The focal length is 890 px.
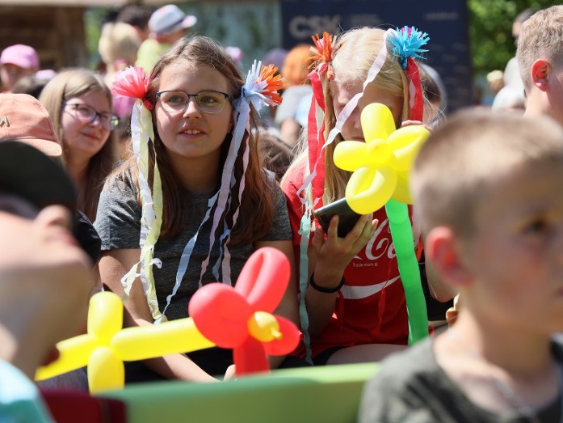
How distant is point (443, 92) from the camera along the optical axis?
5.83 metres

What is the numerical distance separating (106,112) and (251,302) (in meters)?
2.35

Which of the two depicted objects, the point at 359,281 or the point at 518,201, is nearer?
the point at 518,201

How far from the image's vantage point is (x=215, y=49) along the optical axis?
130 inches

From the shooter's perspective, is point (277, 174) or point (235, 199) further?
point (277, 174)

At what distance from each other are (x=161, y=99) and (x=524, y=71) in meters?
1.42

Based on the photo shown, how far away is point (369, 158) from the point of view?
2.64m

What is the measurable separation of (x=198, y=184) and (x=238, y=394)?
1697 millimetres

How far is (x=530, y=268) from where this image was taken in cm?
144

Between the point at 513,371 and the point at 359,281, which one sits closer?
the point at 513,371

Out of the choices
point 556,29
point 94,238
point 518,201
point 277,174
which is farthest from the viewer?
point 277,174

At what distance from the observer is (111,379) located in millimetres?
2377

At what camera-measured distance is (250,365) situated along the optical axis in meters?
2.25

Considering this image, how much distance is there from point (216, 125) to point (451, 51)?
3.68 metres

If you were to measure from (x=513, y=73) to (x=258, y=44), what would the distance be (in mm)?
10204

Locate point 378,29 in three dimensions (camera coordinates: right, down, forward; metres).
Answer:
(0.37, -0.69, 3.37)

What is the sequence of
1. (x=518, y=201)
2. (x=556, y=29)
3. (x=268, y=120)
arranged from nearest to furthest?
1. (x=518, y=201)
2. (x=556, y=29)
3. (x=268, y=120)

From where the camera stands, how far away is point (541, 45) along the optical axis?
11.1 feet

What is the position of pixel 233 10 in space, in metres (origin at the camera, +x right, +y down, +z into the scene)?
(-0.89, -3.77, 16.70)

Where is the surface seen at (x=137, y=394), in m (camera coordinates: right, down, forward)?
(-0.26, 0.33, 1.64)

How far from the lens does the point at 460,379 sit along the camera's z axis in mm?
1516

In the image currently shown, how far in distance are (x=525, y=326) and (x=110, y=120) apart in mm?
3187

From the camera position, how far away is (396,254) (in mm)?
2980
